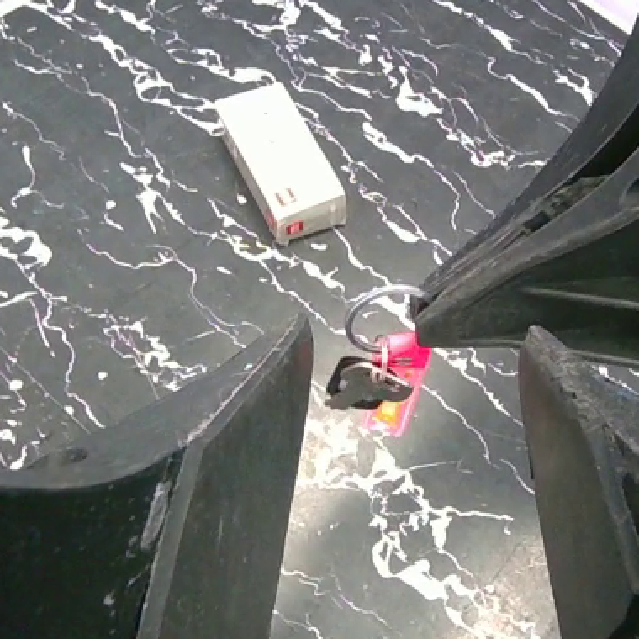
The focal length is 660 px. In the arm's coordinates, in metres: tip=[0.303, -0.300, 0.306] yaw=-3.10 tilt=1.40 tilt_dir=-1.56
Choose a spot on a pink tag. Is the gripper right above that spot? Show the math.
Pink tag: pixel (407, 359)
Going straight down, the gripper lands at: (314, 526)
Gap right in the picture ~ 0.012 m
Gap up in the picture ~ 0.023 m
Picture right, in the arm's axes = (cos(yaw), sin(yaw)) = (cos(-3.10), sin(-3.10)) = (-0.999, -0.042)
Picture up, in the arm's axes = (-sin(yaw), cos(yaw)) = (0.042, -0.999)
Move = gap right * picture right + gap up * picture up = 0.012 * (-0.999, -0.042) + 0.023 * (0.042, -0.999) = (-0.011, -0.023) m
Goal = tip + move = (0.303, -0.300) + (-0.011, -0.023) = (0.292, -0.323) m
Distance to move = sqrt((-0.011)**2 + (-0.023)**2) = 0.025 m
Lined up (within 0.02 m)? 0.025 >= 0.02, so no
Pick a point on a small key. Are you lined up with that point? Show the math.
Small key: pixel (359, 384)
Going straight down, the gripper lands at: (314, 526)
Gap right in the picture ~ -0.002 m
Gap up in the picture ~ 0.018 m
Picture right, in the arm's axes = (cos(yaw), sin(yaw)) = (cos(-3.10), sin(-3.10)) = (-0.999, -0.042)
Picture up, in the arm's axes = (-sin(yaw), cos(yaw)) = (0.042, -0.999)
Move = gap right * picture right + gap up * picture up = -0.002 * (-0.999, -0.042) + 0.018 * (0.042, -0.999) = (0.003, -0.018) m
Goal = tip + move = (0.303, -0.300) + (0.003, -0.018) = (0.306, -0.318) m
Distance to move = sqrt(0.003**2 + (-0.018)**2) = 0.018 m
Lined up (within 0.02 m)? 0.018 < 0.02, so yes
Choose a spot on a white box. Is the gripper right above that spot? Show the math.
White box: pixel (288, 174)
Going straight down, the gripper lands at: (314, 526)
Gap right in the picture ~ -0.043 m
Gap up in the picture ~ 0.225 m
Picture right, in the arm's axes = (cos(yaw), sin(yaw)) = (cos(-3.10), sin(-3.10)) = (-0.999, -0.042)
Picture up, in the arm's axes = (-sin(yaw), cos(yaw)) = (0.042, -0.999)
Move = gap right * picture right + gap up * picture up = -0.043 * (-0.999, -0.042) + 0.225 * (0.042, -0.999) = (0.052, -0.223) m
Goal = tip + move = (0.303, -0.300) + (0.052, -0.223) = (0.355, -0.523) m
Distance to move = sqrt(0.052**2 + (-0.223)**2) = 0.229 m
Lined up (within 0.02 m)? 0.229 >= 0.02, so no
